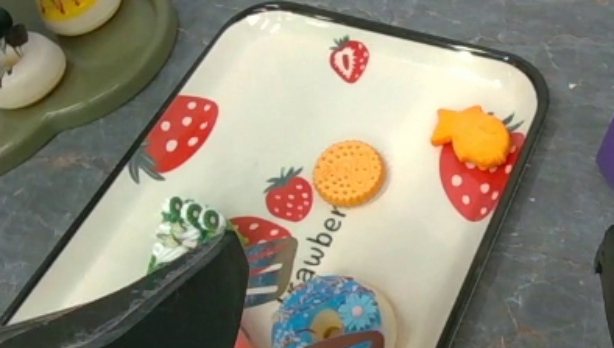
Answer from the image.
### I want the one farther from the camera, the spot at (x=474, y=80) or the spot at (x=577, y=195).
the spot at (x=474, y=80)

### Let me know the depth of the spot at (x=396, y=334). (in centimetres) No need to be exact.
39 cm

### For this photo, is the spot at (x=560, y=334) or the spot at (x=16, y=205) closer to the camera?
the spot at (x=560, y=334)

